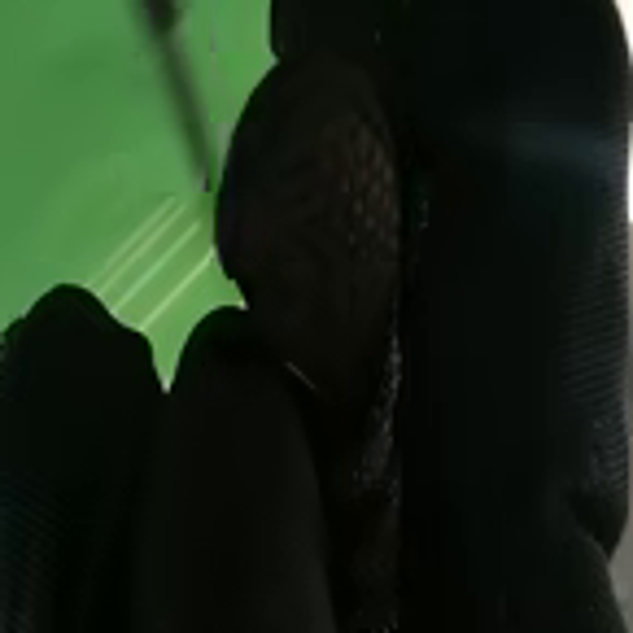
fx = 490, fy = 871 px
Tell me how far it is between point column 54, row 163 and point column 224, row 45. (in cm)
The distance is about 43.0 centimeters.
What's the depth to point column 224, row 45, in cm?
Its depth is about 117.3 centimeters.
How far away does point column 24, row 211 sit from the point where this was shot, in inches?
43.8 inches or so.
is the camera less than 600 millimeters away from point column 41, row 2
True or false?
False
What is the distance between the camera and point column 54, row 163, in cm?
Depth: 111.6 centimeters.
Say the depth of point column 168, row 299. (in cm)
Maybe 122.2 centimeters.
